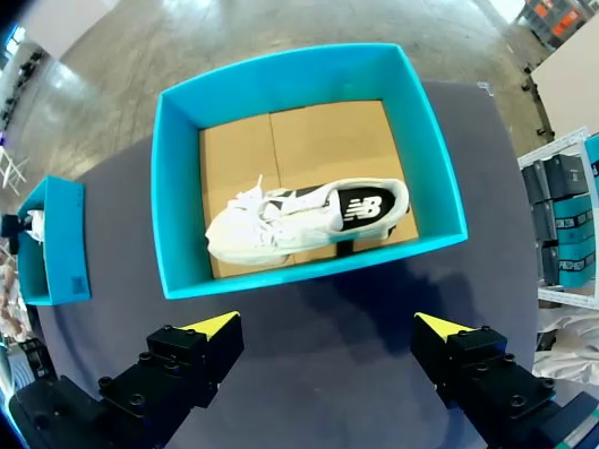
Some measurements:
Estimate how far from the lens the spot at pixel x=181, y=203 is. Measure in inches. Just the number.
12.9
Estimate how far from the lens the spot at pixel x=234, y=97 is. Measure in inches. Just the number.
13.6
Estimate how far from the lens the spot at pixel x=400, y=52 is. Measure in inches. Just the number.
10.1
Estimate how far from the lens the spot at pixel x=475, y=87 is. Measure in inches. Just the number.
15.2
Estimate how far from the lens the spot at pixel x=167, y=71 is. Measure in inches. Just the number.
55.3
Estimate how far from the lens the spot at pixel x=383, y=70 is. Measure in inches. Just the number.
12.2
